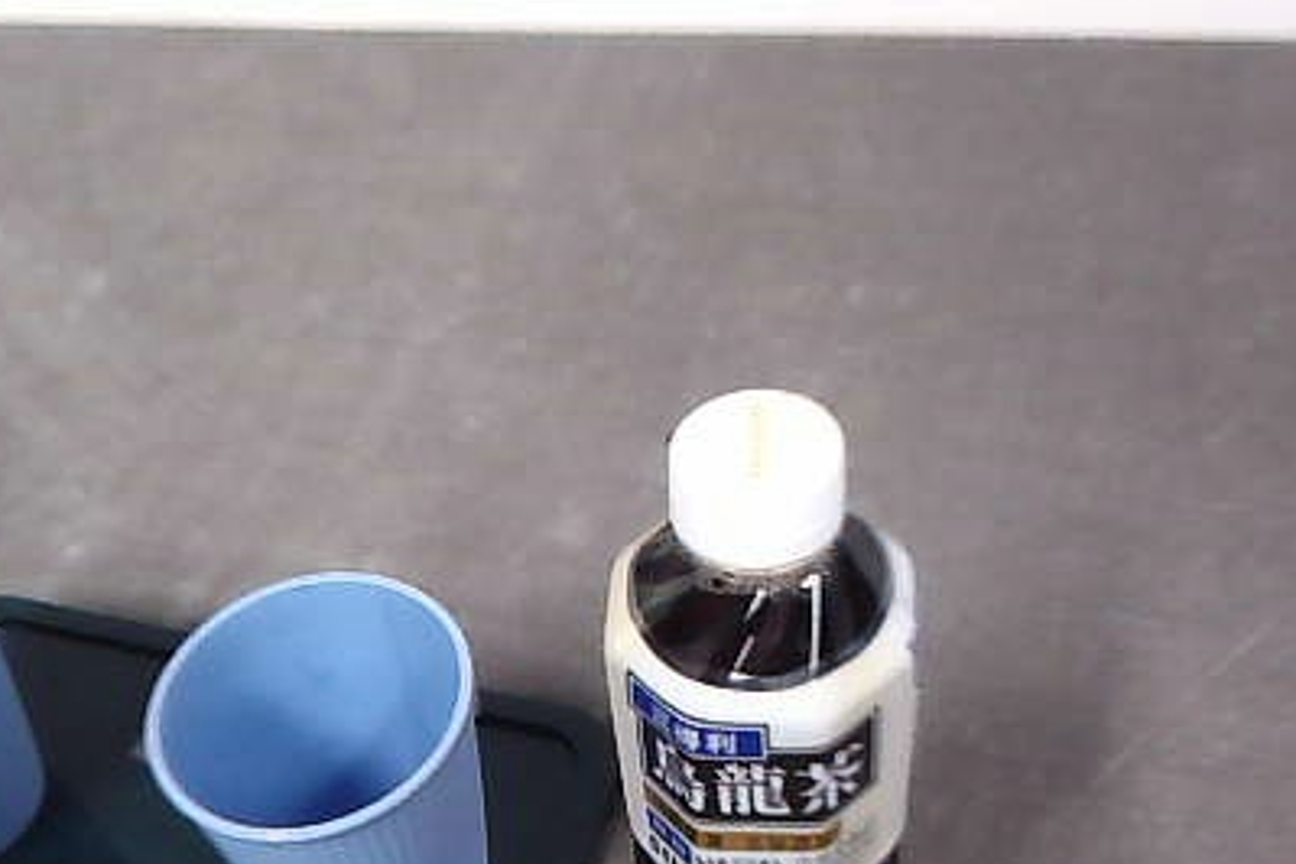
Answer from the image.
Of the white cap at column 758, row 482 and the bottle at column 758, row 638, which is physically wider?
the bottle

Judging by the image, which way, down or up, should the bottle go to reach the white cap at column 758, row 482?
up

